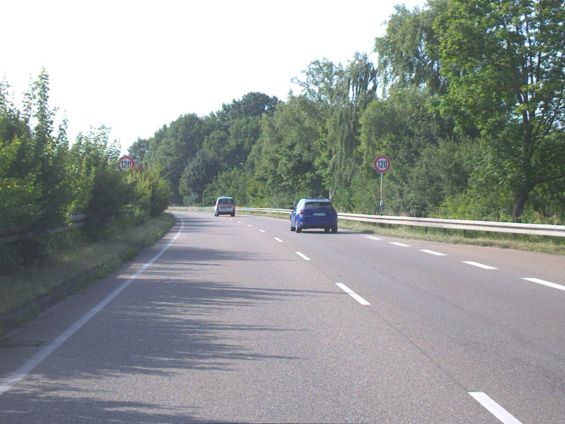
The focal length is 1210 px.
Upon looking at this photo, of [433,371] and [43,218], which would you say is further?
[43,218]

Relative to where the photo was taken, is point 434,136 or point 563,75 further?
point 434,136

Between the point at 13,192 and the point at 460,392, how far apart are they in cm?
940

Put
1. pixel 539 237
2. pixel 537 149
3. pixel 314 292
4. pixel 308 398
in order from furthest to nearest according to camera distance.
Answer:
1. pixel 537 149
2. pixel 539 237
3. pixel 314 292
4. pixel 308 398

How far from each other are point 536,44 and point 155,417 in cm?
3488

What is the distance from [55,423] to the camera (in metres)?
8.19

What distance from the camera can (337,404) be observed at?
908cm

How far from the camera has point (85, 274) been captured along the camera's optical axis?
20.4 metres

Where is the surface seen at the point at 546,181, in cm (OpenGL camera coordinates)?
(865, 99, -3984)

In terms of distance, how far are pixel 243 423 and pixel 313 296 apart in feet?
33.7

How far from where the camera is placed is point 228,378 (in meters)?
10.2

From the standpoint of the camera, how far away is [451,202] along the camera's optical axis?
5520 centimetres

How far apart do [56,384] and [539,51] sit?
101 ft

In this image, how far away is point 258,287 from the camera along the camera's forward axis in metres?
20.2

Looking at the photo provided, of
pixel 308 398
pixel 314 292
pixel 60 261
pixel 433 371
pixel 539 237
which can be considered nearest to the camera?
pixel 308 398

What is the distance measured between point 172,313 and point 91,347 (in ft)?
11.9

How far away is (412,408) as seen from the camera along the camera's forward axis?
8813mm

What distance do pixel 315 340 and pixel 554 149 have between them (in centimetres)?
2823

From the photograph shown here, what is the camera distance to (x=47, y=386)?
9734mm

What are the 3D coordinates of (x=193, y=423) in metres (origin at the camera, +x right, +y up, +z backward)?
(-0.60, -1.41, -8.14)

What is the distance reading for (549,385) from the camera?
33.1ft

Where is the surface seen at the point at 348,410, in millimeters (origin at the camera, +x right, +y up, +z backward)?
(480, -1431, -8820)

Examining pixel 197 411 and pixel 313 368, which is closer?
pixel 197 411
